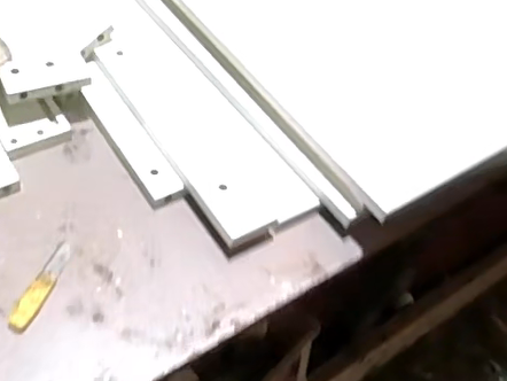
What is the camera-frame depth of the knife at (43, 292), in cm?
63.7
